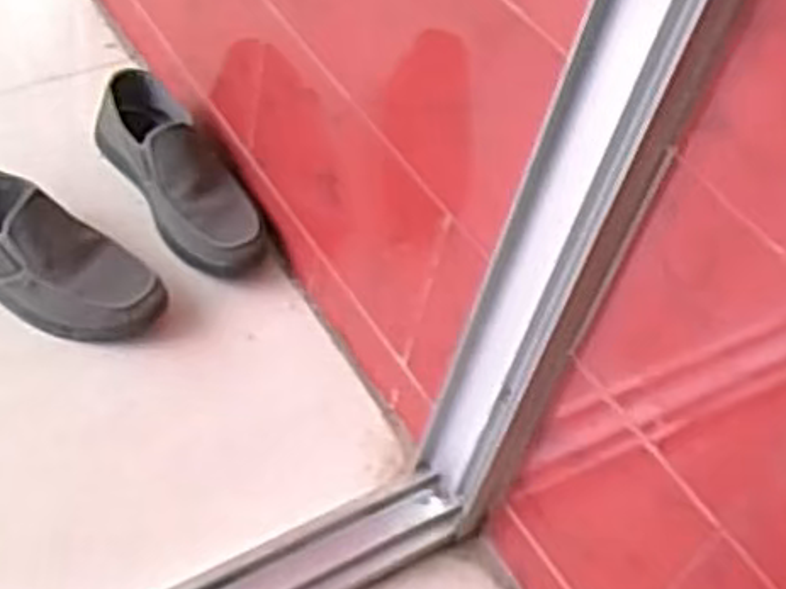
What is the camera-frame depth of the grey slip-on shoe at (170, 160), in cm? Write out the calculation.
Edge pixels: (108, 79), (247, 272)
Real span across the line of sight ≈ 25.6 cm
Span in the image = √((247 − 108)² + (272 − 79)²) = 238 px
Focal length ≈ 1130 px
Distance from the camera = focal length × real span / span in the image = 1130 × 25.6 / 238 = 121.5 cm
